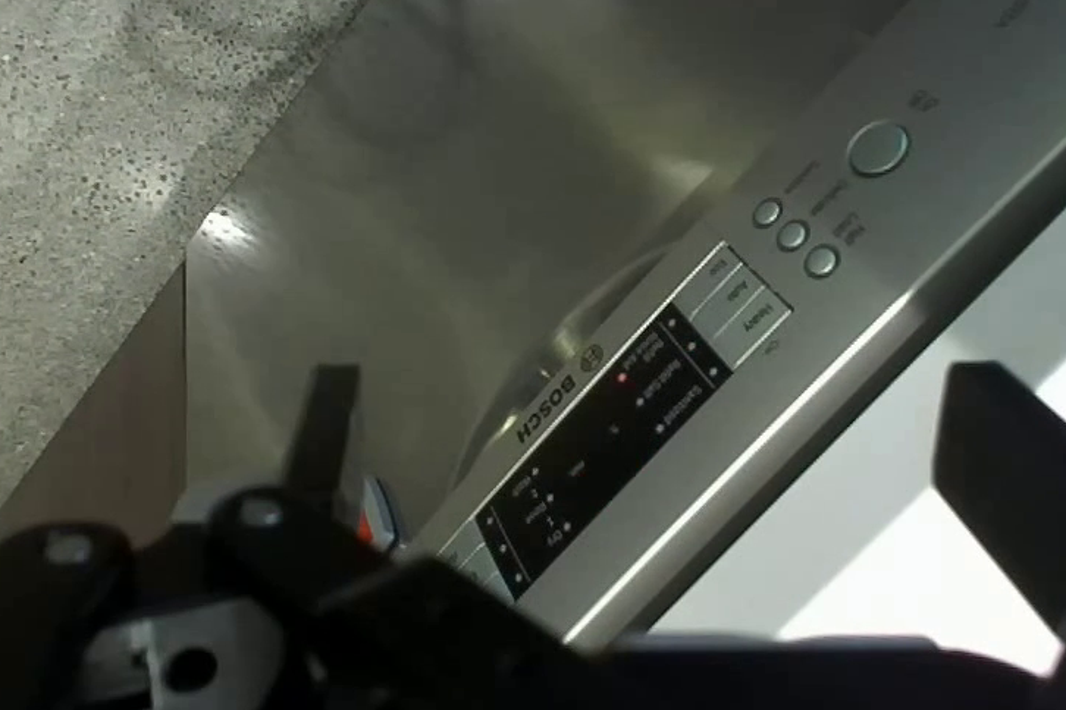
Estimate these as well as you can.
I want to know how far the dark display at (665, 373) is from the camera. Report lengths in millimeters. 396 mm
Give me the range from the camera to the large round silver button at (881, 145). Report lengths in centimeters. 37.2 cm
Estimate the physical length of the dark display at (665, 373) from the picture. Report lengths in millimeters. 118 mm
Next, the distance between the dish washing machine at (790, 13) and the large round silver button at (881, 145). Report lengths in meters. 0.124 m
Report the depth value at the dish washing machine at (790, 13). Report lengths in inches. 18.7 in
